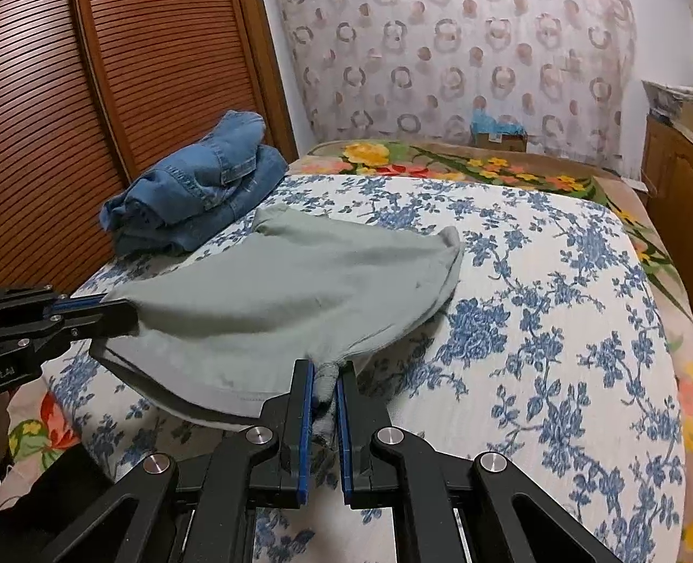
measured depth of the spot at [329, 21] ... 68.4 inches
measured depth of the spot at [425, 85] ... 70.9 inches
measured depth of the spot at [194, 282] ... 7.8 inches
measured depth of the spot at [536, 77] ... 58.0 inches
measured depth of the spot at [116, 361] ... 5.8 inches
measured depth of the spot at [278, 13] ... 70.5 inches
